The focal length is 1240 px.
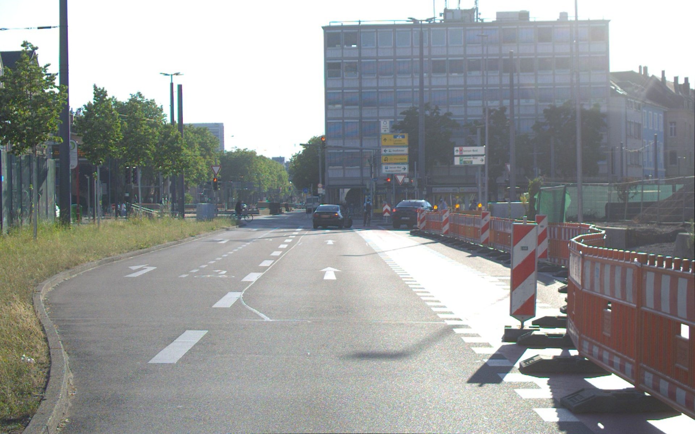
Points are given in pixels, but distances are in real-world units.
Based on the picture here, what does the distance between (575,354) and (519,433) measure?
4770 millimetres

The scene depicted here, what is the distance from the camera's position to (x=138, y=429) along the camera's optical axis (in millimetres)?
8334

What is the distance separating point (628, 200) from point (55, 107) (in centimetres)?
3846

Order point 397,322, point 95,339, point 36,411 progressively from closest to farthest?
1. point 36,411
2. point 95,339
3. point 397,322

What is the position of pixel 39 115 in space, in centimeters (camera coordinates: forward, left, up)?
(3491, 859, 270)

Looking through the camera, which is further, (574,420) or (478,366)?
(478,366)

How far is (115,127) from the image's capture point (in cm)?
4451

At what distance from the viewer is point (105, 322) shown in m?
15.4

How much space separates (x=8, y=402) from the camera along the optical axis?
865 centimetres

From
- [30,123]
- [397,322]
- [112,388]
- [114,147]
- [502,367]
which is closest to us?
[112,388]

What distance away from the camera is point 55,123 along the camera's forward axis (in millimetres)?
34405

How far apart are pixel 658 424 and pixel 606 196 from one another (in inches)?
2288

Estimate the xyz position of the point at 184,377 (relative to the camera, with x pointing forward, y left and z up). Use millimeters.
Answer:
(10720, 1392, -1416)

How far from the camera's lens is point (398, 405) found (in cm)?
942

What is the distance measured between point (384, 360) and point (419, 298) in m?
7.95

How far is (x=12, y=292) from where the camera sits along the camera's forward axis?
17226mm

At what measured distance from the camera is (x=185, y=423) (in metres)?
8.48

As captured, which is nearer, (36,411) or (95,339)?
(36,411)

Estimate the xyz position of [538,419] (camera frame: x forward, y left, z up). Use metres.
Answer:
(8.87, -1.38, -1.47)

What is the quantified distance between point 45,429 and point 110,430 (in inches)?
24.6

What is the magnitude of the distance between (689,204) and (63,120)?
29600 millimetres

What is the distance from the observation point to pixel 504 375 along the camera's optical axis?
11.2 meters

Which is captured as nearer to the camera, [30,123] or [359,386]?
[359,386]
